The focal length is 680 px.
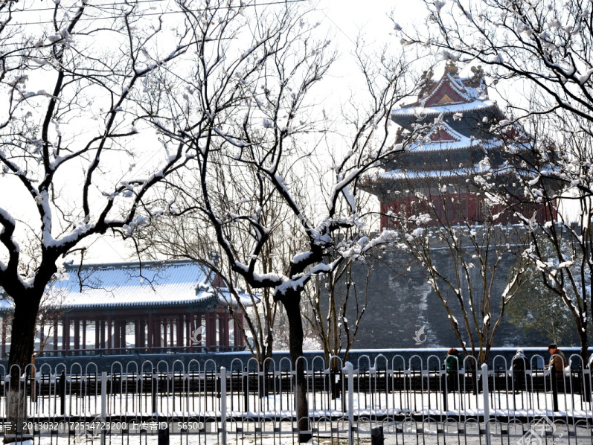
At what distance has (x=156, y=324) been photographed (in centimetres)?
3094

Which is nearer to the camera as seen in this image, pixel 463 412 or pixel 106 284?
pixel 463 412

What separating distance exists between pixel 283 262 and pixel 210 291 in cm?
1232

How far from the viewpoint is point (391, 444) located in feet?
30.0

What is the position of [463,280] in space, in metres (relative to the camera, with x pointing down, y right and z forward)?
(2.51, 7.19, 28.87)

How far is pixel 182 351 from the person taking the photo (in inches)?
1131

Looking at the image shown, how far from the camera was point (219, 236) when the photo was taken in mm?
9405

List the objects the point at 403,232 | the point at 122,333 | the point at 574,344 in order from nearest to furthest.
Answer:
1. the point at 403,232
2. the point at 574,344
3. the point at 122,333

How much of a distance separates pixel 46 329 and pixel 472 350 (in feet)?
139

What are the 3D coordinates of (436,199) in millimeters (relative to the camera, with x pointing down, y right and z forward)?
(-1021, 6098, 29325)

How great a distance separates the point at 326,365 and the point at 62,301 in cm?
1550

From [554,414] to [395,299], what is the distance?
61.5 ft

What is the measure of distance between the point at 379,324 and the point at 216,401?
15570mm

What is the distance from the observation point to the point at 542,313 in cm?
2678

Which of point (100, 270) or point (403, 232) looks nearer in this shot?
point (403, 232)

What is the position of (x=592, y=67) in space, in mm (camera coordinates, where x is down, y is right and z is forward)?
(-1777, 3391, 7670)

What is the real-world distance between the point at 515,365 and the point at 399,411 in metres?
3.89

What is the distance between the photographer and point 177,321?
30484mm

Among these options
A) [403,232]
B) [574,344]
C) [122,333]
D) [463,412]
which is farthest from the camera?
[122,333]

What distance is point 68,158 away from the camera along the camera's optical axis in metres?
9.66

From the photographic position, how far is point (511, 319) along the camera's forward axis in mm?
27911

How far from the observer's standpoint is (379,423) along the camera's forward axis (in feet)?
39.5

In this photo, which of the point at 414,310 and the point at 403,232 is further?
the point at 414,310
